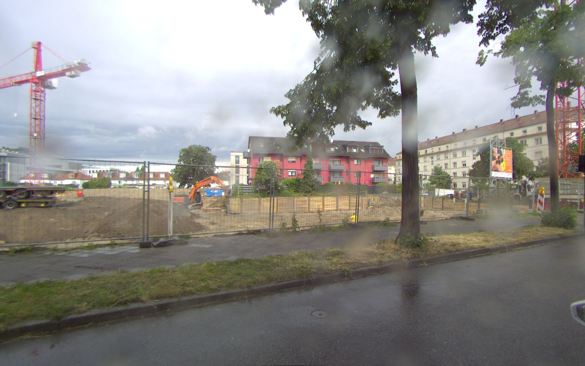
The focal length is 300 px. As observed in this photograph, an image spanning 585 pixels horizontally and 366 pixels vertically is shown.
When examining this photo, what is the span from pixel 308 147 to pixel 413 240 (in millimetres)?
3456

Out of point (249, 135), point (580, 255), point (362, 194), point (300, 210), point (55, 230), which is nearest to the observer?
point (580, 255)

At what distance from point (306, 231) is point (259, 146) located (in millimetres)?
58631

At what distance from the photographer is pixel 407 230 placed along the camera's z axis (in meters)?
7.33

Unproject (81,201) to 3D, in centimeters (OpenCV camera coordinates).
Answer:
(-2146, 158, 3022)

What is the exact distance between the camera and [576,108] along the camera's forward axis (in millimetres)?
31067

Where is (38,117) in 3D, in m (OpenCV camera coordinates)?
(-61.23, -15.48, 71.65)

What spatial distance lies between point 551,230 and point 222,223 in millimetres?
26931

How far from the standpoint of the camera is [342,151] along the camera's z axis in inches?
2802

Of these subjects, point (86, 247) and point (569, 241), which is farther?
point (86, 247)

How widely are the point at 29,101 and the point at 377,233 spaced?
303 feet

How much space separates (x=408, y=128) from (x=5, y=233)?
29.4 metres

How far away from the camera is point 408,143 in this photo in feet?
24.4

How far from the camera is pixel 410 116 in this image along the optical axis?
7.49 m

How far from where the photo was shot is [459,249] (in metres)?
7.55

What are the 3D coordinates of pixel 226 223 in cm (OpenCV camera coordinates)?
(-717, 387, 3133)

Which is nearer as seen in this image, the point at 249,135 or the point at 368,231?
the point at 368,231

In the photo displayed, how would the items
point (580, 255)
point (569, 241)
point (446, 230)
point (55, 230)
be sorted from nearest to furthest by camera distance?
point (580, 255) < point (446, 230) < point (569, 241) < point (55, 230)

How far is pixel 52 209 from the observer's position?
25202 millimetres

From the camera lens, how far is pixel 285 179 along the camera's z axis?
56.1 metres

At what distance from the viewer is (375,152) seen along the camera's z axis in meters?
73.6

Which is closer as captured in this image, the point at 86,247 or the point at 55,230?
the point at 86,247

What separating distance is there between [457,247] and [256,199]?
3995 centimetres
